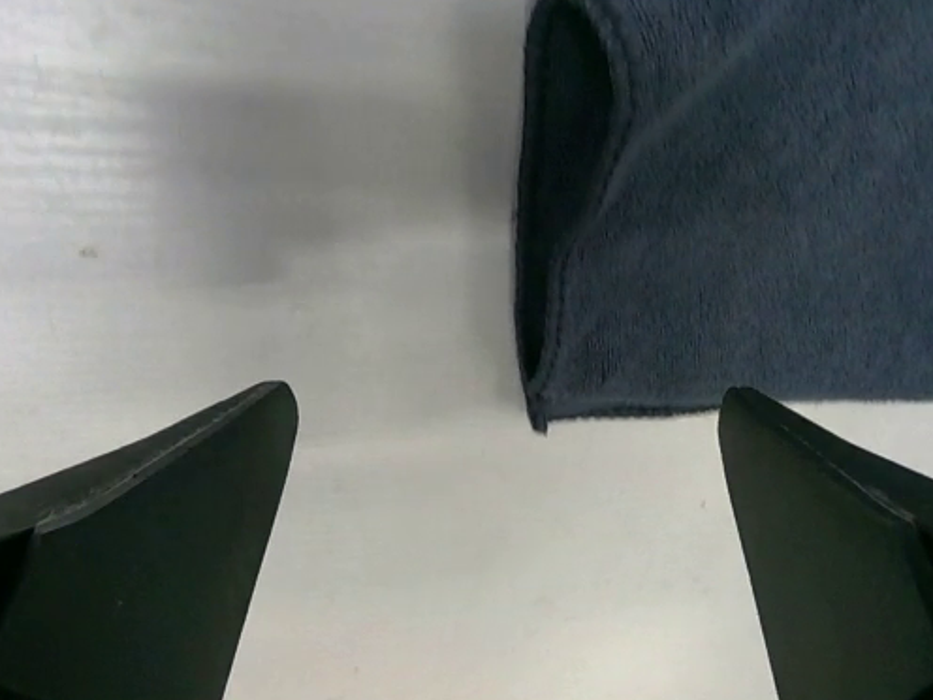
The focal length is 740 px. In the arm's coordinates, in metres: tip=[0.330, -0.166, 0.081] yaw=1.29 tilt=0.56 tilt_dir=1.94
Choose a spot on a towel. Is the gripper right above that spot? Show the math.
Towel: pixel (832, 162)
Spot straight below the gripper: (442, 298)
Gap right in the image ≈ 0.102 m
Gap up in the image ≈ 0.024 m
Image right, in the arm's axes = (cos(yaw), sin(yaw)) = (cos(1.29), sin(1.29)) = (0.277, 0.961)
Image up, in the arm's axes = (-sin(yaw), cos(yaw)) = (-0.961, 0.277)
Move = gap right × image right + gap up × image up = 0.102 × (0.277, 0.961) + 0.024 × (-0.961, 0.277) = (0.005, 0.105) m
Target = tip + move = (0.330, -0.166) + (0.005, 0.105) = (0.335, -0.061) m
Length of the move = √(0.005² + 0.105²) = 0.105 m
Lined up (within 0.02 m)? 0.105 ≥ 0.02, so no
